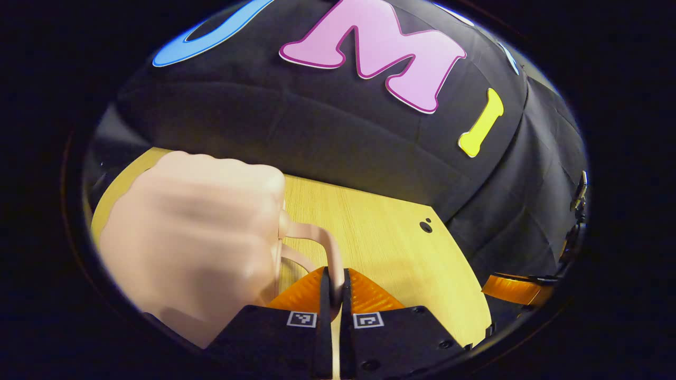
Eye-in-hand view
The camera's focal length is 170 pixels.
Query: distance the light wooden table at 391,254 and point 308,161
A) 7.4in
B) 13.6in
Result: B) 13.6in
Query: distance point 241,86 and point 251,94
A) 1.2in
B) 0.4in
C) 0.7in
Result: A) 1.2in
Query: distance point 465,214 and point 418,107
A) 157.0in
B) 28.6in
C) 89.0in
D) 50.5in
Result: B) 28.6in
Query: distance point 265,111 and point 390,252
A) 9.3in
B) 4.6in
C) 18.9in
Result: C) 18.9in
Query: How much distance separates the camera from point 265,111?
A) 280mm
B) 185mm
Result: A) 280mm
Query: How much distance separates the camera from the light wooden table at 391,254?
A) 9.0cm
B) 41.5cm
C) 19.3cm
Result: B) 41.5cm
